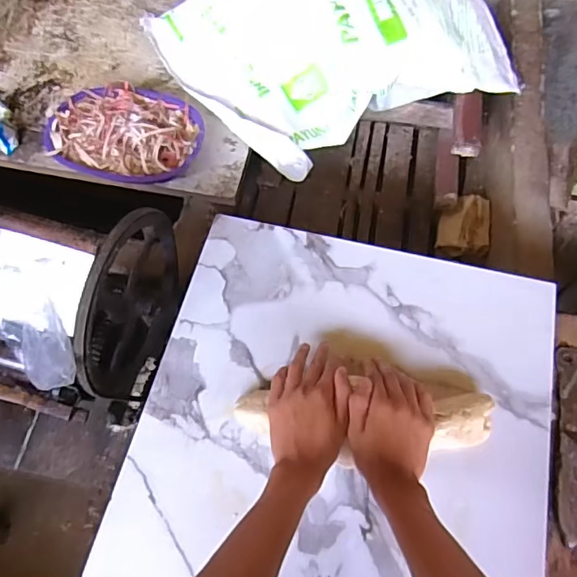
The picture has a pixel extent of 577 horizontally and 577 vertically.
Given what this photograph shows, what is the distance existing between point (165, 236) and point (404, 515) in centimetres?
49.2

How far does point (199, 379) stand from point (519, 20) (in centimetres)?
120.5

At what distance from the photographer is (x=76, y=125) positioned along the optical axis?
3.288ft

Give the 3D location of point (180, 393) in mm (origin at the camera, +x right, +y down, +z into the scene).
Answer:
(-136, 134, 648)

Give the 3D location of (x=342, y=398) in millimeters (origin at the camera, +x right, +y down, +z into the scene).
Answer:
(60, 124, 573)

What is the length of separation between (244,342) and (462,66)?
0.75 metres

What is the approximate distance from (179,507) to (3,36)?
119.8 centimetres

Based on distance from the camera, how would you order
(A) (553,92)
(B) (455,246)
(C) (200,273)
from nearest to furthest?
(C) (200,273)
(B) (455,246)
(A) (553,92)

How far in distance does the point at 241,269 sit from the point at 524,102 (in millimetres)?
817

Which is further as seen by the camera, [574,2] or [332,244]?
[574,2]

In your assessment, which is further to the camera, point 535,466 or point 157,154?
point 157,154

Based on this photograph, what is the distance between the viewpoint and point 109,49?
3.987 ft

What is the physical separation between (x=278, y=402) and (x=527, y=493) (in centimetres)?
32.0

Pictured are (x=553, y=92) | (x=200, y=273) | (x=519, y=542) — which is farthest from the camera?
(x=553, y=92)

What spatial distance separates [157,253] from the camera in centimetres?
78.5

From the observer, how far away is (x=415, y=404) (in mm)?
575

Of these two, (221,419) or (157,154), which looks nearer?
(221,419)

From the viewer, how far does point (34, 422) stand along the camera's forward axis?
0.85 meters

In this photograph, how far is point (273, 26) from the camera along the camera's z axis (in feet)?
3.33

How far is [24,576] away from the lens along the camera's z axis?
1282mm

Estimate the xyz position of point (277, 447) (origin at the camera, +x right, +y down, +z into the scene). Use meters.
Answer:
(-0.012, 0.178, 0.569)

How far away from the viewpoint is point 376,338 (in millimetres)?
679

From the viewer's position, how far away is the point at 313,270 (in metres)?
0.72
